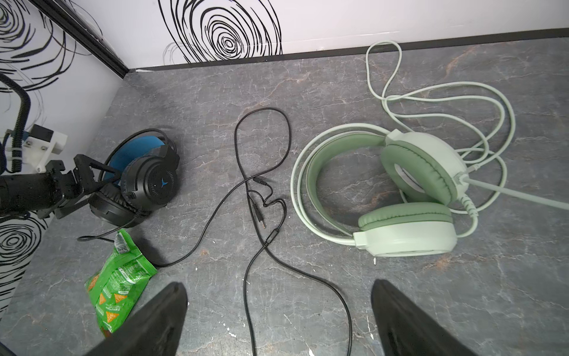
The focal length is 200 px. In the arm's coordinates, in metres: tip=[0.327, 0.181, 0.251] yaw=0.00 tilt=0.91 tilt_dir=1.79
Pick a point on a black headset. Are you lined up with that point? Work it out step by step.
Black headset: at (147, 182)
Going straight down, the gripper lands at: (317, 276)
Gap right in the picture ≈ -0.279 m
Gap up in the picture ≈ 0.146 m
Picture right, in the arm's axes = (cos(yaw), sin(yaw)) = (cos(0.00), sin(0.00)) = (1.000, 0.000)
Picture up, in the arm's axes = (-sin(yaw), cos(yaw)) = (0.000, 1.000)
Move = gap right × picture right + gap up × picture up = -0.279 × (1.000, 0.000) + 0.146 × (0.000, 1.000) = (-0.279, 0.146) m
Target = tip + move = (0.327, 0.181) + (-0.279, 0.146) = (0.048, 0.327) m
Length of the move = √((-0.279)² + 0.146²) = 0.315 m
Lined up (within 0.02 m)? 0.315 ≥ 0.02, so no
